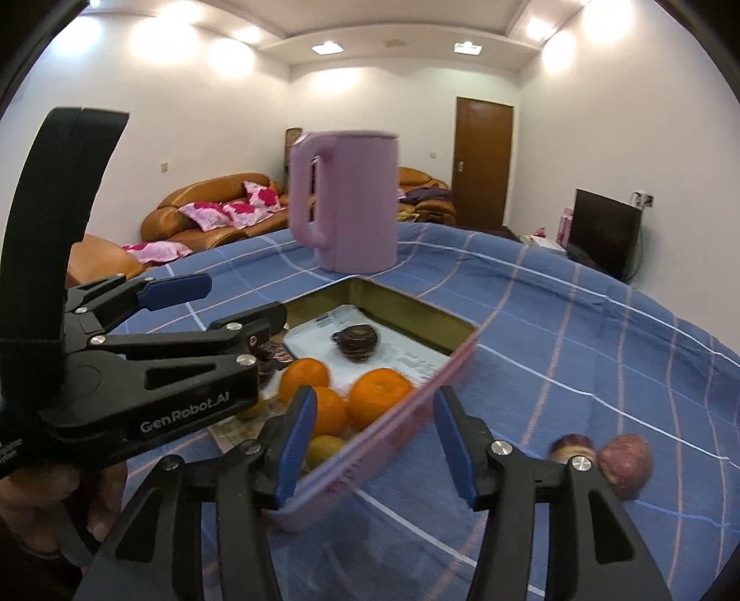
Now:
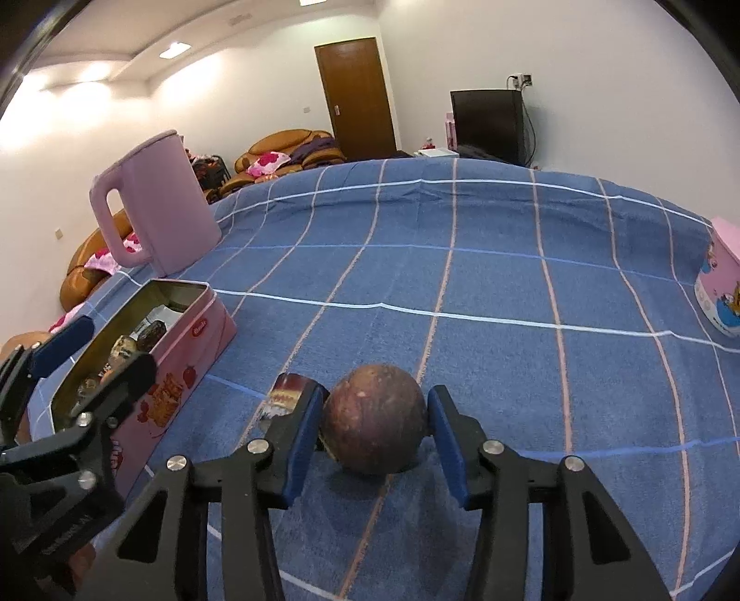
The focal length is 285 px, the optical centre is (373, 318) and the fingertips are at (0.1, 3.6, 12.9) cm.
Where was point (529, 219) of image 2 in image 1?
[665, 355]
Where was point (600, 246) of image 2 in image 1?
[699, 388]
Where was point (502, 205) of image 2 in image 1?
[652, 339]
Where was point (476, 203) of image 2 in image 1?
[636, 331]
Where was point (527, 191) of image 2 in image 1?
[670, 333]
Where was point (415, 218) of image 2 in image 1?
[598, 328]
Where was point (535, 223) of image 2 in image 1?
[669, 359]
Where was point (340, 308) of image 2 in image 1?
[561, 387]
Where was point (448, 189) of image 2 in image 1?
[623, 312]
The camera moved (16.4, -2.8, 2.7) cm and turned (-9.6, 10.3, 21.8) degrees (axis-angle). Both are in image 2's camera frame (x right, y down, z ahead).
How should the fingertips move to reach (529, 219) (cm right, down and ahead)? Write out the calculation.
Same point in image 1: (665, 355)
Lens distortion: too large to triangulate
Depth ≈ 24.5 cm
Right of the camera ≈ 15.8 cm
Down from the camera ≈ -10.0 cm
Offset = (right, down, depth) − fingertips = (15.8, -10.0, 24.5) − (0.1, 3.6, 12.9) = (15.7, -13.6, 11.6) cm
Is that point where the fingertips would close? no
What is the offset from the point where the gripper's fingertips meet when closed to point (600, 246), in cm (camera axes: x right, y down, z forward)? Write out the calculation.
Same point in image 1: (699, 388)
Lens distortion: too large to triangulate
Depth ≈ 21.4 cm
Right of the camera ≈ 23.1 cm
Down from the camera ≈ -7.3 cm
Offset = (right, down, depth) − fingertips = (23.1, -7.3, 21.4) − (0.1, 3.6, 12.9) = (23.0, -10.9, 8.5) cm
Is that point where the fingertips would close? no
